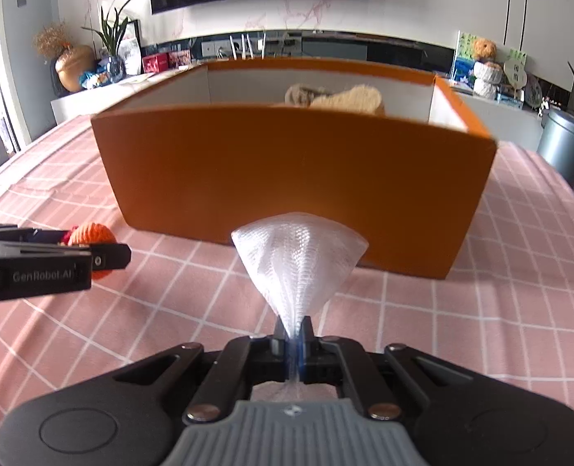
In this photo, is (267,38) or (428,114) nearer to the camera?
(428,114)

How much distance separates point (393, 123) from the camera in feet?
0.505

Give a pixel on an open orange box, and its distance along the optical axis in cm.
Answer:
(284,171), 19.3 cm

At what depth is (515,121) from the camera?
1079mm

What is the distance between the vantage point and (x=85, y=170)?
0.391 metres

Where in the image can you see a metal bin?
[563,146]

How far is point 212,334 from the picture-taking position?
7.46 inches

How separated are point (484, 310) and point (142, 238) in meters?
0.296

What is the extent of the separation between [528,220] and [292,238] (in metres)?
0.302

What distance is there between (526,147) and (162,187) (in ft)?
5.245

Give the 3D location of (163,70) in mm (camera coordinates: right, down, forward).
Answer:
(-768, -1018, 1613)

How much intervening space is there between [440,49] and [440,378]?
167.2 centimetres

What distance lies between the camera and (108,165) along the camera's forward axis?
22.9cm

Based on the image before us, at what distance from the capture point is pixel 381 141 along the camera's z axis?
163 mm

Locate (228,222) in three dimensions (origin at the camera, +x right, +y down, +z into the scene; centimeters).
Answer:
(-4.5, -0.8, 23.4)

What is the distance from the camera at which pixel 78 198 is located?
330 millimetres

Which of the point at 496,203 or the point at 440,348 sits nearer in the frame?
the point at 440,348

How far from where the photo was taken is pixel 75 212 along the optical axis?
12.02 inches

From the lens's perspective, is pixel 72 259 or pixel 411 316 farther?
pixel 411 316
